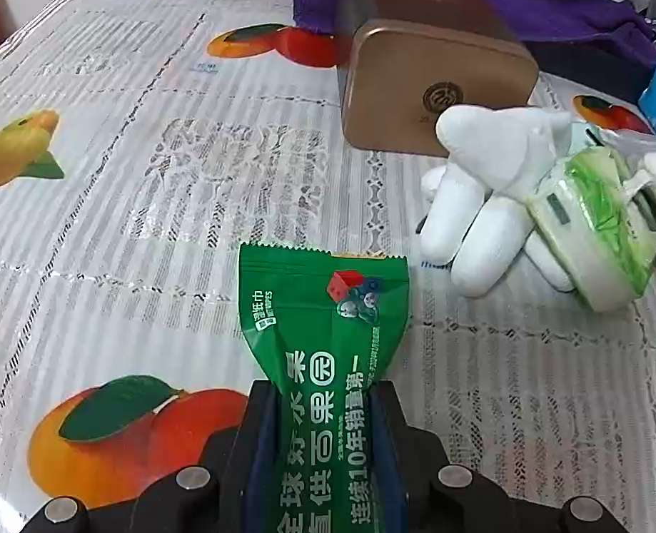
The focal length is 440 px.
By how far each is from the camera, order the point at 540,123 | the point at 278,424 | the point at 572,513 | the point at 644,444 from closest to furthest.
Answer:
the point at 572,513 → the point at 278,424 → the point at 644,444 → the point at 540,123

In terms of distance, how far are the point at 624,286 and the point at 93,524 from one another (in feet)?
0.548

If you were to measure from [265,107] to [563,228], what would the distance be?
15.0 cm

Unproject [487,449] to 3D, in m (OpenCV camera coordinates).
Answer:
(0.052, 0.058, 0.125)

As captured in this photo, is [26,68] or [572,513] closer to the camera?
[572,513]

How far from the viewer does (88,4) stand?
0.284m

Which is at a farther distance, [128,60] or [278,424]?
[128,60]

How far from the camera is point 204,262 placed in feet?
0.504

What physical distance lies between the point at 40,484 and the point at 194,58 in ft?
0.767

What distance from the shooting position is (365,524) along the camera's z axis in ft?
0.317

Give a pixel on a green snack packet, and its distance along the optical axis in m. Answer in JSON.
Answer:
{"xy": [325, 352], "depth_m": 0.123}

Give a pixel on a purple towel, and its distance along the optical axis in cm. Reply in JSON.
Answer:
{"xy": [557, 2], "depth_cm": 37.9}

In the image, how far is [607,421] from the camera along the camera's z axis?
13.3cm

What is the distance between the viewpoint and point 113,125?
19.4 centimetres

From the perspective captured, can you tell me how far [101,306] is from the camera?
139mm

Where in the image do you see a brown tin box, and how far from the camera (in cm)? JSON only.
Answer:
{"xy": [429, 73], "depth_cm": 16.4}

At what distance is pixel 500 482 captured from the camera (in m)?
0.120

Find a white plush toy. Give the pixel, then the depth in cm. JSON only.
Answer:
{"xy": [486, 188], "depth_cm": 14.7}

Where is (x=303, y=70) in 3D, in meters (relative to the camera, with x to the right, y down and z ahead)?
(-0.014, -0.111, 0.231)

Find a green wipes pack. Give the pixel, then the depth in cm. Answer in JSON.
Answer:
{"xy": [600, 223], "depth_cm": 13.1}

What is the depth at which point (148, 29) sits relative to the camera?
0.839 ft

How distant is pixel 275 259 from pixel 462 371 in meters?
0.072
